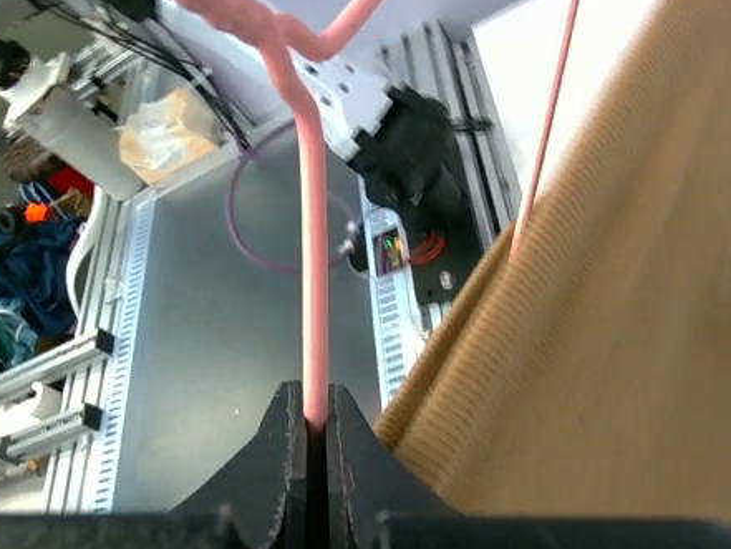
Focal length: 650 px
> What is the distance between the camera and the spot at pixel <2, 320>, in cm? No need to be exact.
126
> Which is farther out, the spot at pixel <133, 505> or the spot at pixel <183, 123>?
spot at pixel <183, 123>
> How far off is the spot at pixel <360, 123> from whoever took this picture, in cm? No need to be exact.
54
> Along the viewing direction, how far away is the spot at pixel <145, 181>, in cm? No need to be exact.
101
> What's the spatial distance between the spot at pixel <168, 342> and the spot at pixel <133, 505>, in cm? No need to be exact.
20
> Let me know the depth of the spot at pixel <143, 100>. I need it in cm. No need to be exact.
116
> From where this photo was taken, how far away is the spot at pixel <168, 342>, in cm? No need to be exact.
78
